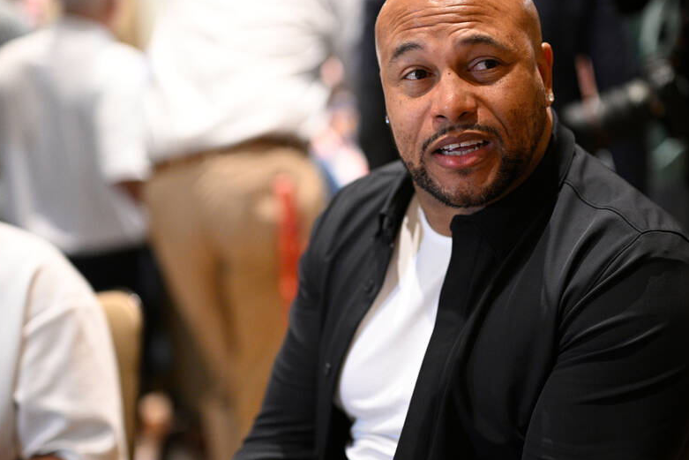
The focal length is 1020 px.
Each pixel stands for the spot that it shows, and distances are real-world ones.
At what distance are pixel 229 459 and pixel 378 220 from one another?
5.18 feet

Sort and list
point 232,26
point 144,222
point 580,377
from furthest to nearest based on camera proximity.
1. point 144,222
2. point 232,26
3. point 580,377

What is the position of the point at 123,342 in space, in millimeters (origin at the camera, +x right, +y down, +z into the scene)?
(-448, 227, 2067)

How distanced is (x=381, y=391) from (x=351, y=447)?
0.13 metres

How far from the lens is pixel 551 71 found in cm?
167

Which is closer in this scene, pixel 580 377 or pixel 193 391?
pixel 580 377

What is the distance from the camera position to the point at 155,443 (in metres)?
4.12

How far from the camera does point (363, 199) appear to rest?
1.80 m

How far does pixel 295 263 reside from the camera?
2979 mm

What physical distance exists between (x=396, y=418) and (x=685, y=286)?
49 cm

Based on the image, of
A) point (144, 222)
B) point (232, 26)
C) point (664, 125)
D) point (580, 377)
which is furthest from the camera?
point (144, 222)

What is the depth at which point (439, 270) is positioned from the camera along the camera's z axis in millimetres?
1631

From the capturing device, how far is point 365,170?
3.02 m

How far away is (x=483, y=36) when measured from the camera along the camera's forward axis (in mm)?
1510

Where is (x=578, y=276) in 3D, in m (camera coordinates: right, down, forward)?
(0.33, 0.07, 1.44)

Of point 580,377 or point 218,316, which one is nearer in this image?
point 580,377

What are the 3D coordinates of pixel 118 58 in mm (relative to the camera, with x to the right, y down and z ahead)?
(-751, -569, 3432)

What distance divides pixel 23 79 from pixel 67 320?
1.65m

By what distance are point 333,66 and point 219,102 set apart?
1242 mm

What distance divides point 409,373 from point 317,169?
157cm

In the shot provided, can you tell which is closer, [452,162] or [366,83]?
[452,162]

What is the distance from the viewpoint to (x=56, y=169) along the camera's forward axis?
3.40 metres

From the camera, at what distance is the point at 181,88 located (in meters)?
3.01
